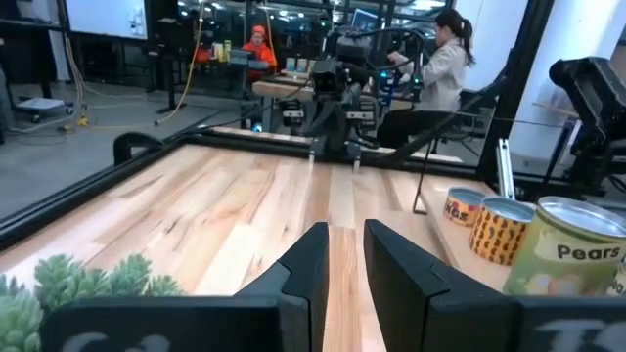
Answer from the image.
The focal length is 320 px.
(1) Compute the distance along the gripper's forward axis from the finger tips to the shelved can seen at (572, 250).
A) 3 in
B) 5 in
C) 8 in
Solution: B)
(2) Camera view: the succulent seen at (21, 309) left or right of the gripper?
A) right
B) left
Solution: B)
(3) Tell me how to nudge the arm so it's aiming right at the shelved can seen at (572, 250).
A) left by 8 in / down by 3 in
B) right by 8 in / down by 3 in
C) right by 8 in / up by 3 in
D) left by 8 in / up by 3 in
Solution: B)
